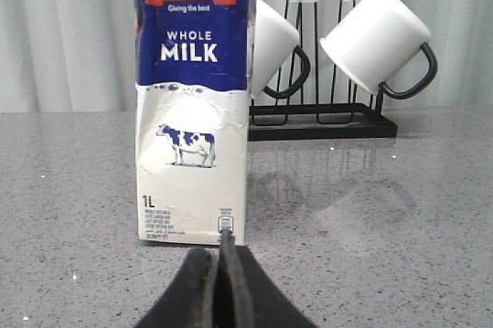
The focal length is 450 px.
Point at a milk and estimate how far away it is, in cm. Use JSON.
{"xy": [192, 112], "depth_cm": 27.9}
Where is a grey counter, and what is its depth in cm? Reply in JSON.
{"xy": [33, 250], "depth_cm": 31.7}
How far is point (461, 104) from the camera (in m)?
0.72
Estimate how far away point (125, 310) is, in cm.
25.4
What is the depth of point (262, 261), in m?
0.30
